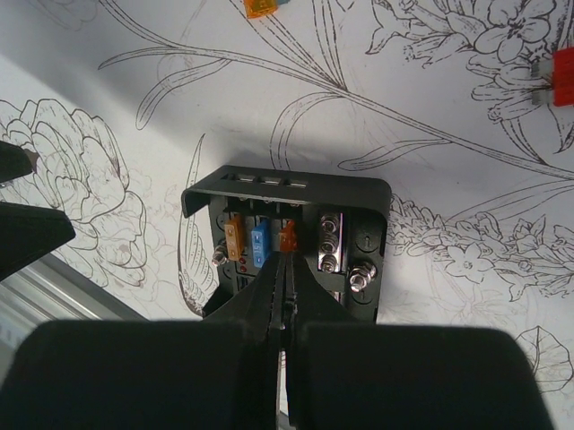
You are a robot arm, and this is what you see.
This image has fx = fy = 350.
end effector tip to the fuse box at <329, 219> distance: 3 cm
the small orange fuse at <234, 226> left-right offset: 2 cm left
